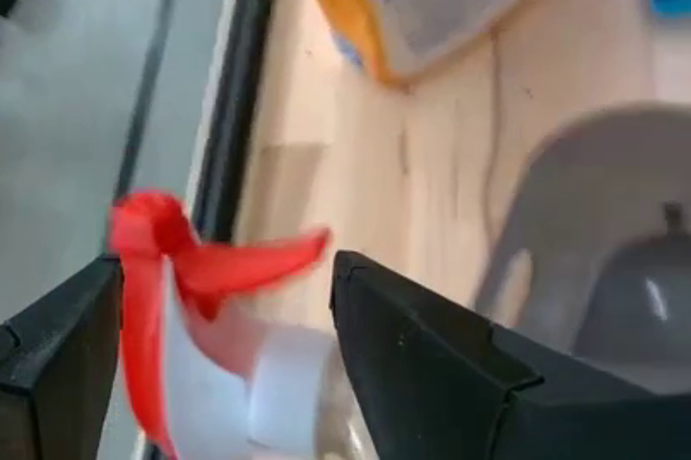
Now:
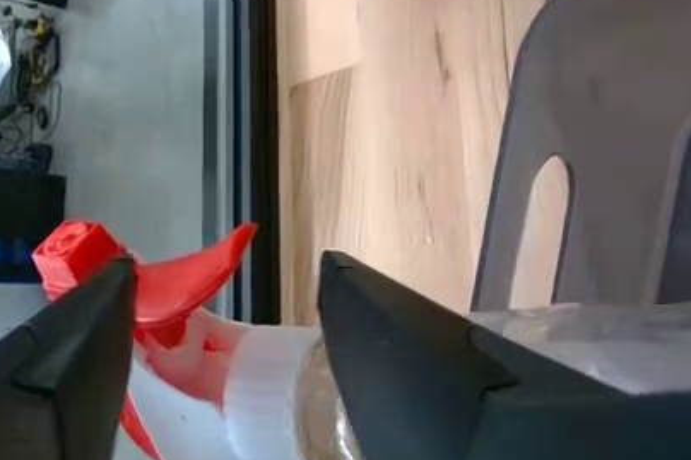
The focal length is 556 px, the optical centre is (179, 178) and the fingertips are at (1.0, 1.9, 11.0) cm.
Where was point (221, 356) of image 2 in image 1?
[250, 338]
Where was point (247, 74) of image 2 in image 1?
[229, 125]
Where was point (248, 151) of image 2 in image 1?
[216, 196]
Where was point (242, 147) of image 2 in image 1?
[211, 189]
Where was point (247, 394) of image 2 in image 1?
[275, 373]
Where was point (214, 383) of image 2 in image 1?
[243, 360]
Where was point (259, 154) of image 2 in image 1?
[223, 201]
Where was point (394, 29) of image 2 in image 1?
[367, 123]
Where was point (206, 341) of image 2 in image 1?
[236, 323]
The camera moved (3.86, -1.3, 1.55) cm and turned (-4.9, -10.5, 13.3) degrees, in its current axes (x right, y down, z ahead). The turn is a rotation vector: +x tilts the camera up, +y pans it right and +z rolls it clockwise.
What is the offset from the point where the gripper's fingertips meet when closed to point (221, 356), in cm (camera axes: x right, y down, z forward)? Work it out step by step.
Match in image 1: (250, 338)
Lens distortion: small
With the camera's turn undone = (250, 338) rotated by (4.9, 10.5, -13.3) degrees = (385, 261)
Shift in x = 385 - 221 = 164 px
Pixels from centre = 385 - 179 = 206 px
Depth = (focal length × move right - pixels from centre × move ahead) / shift = (556 × 3.86 - 206 × 1.55) / 164 = (2146.16 - 319.3) / 164 = 1826.86 / 164 = 11.1 cm
Right of the camera = (x - centre x) × depth / focal length = (221 - 179) × 11.1 / 556 = 0.8 cm
Down from the camera = (y - centre y) × depth / focal length = (356 - 178) × 11.1 / 556 = 3.6 cm
From the fingertips = (right, down, depth) - fingertips = (0.8, 3.6, 11.1) - (1.0, 1.9, 11.0) = (-0.2, 1.7, 0.1) cm
If I closed now, would that point be between the fingertips? maybe
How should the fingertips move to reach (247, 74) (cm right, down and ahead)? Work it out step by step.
Match in image 1: (229, 125)
Lens distortion: small
With the camera's turn undone = (229, 125) rotated by (4.9, 10.5, -13.3) degrees = (315, 52)
Shift in x = 315 - 247 = 68 px
Pixels from centre = 315 - 179 = 136 px
Depth = (focal length × move right - pixels from centre × move ahead) / shift = (556 × 3.86 - 136 × 1.55) / 68 = (2146.16 - 210.8) / 68 = 1935.36 / 68 = 28.5 cm
Right of the camera = (x - centre x) × depth / focal length = (247 - 179) × 28.5 / 556 = 3.5 cm
Down from the camera = (y - centre y) × depth / focal length = (74 - 178) × 28.5 / 556 = -5.3 cm
From the fingertips = (right, down, depth) - fingertips = (3.5, -5.3, 28.5) - (1.0, 1.9, 11.0) = (2.5, -7.2, 17.5) cm
If I closed now, would that point be between the fingertips? no
